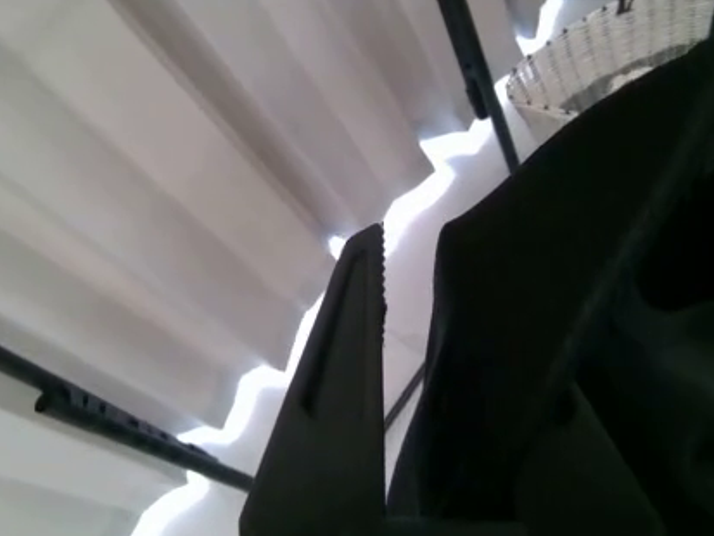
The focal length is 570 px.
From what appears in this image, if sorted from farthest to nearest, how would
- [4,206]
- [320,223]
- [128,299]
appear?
[320,223] → [128,299] → [4,206]

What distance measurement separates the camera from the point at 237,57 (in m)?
1.034

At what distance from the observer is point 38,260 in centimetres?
92.8

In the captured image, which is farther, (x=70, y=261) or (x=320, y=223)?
(x=320, y=223)

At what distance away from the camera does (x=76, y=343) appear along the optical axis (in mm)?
1015

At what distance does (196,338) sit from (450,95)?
869mm

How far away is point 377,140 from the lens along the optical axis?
1332 millimetres

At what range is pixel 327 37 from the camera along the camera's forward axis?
1144 mm

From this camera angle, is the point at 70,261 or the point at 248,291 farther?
the point at 248,291

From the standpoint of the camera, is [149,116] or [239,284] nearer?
[149,116]

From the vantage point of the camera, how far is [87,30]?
0.849 m

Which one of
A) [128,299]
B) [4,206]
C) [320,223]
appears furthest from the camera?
[320,223]

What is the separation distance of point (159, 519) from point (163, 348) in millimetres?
404

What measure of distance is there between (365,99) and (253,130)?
29.3 cm

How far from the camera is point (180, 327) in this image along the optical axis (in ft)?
3.810

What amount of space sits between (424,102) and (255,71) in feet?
1.595

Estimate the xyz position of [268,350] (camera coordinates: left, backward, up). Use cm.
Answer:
(20.0, -128.3, -18.7)

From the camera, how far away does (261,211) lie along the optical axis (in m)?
1.192

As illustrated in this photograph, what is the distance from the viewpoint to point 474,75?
0.865 meters

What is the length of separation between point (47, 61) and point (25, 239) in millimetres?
281

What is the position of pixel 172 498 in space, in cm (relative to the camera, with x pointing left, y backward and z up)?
(41.0, -124.5, -51.3)

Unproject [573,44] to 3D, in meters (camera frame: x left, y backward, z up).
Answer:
(-0.378, -0.964, 0.392)

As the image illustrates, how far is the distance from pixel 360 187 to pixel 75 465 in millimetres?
838
